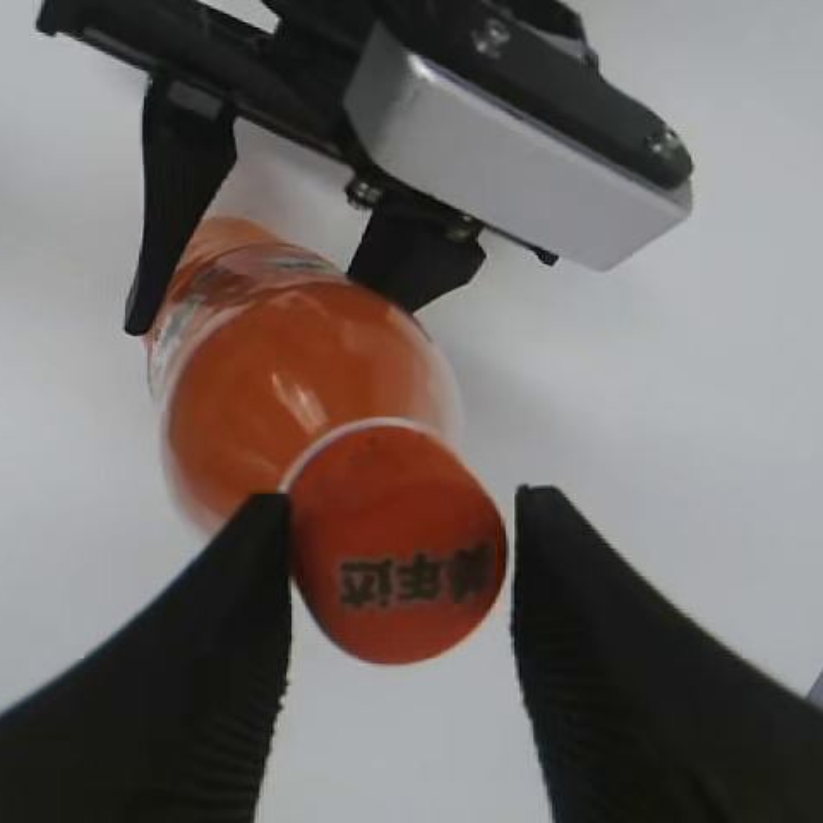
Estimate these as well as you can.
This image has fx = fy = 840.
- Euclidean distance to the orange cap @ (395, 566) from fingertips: 1.2 centimeters.
